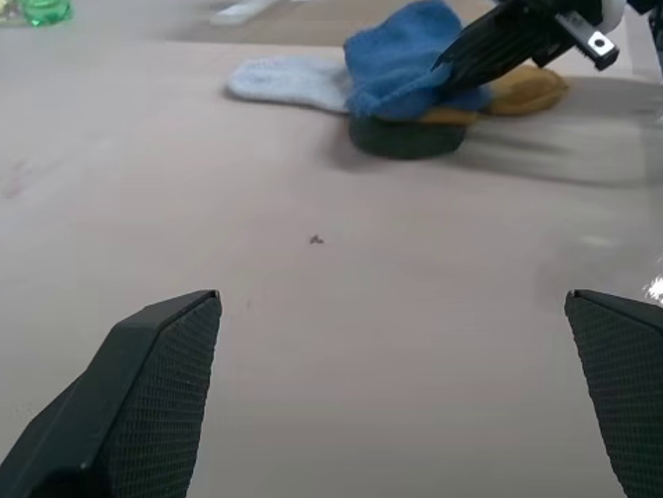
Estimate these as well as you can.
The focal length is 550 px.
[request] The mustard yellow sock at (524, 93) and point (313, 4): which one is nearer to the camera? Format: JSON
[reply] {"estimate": "mustard yellow sock at (524, 93)"}
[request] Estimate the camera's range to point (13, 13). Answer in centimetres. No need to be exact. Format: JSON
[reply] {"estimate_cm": 66}
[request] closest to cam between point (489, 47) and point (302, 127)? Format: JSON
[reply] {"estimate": "point (489, 47)"}
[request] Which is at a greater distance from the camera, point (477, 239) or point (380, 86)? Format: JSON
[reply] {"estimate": "point (380, 86)"}
